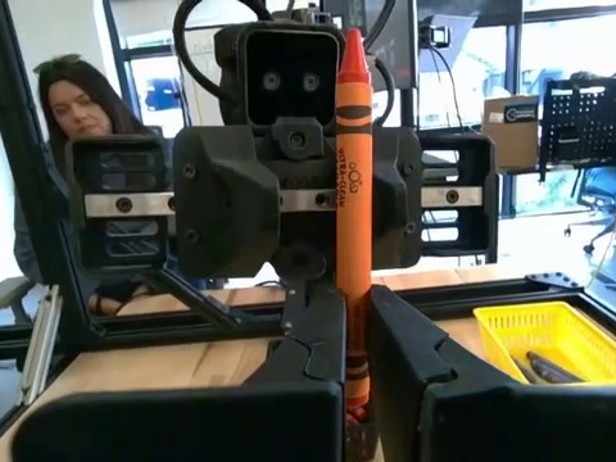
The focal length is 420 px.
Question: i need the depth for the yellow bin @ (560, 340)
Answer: 0.485 meters

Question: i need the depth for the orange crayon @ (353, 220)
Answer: 0.096 meters

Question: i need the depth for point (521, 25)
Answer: 3.221 meters

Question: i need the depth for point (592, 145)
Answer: 1.994 meters

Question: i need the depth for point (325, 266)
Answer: 0.186 meters

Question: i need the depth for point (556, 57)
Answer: 3.247 meters

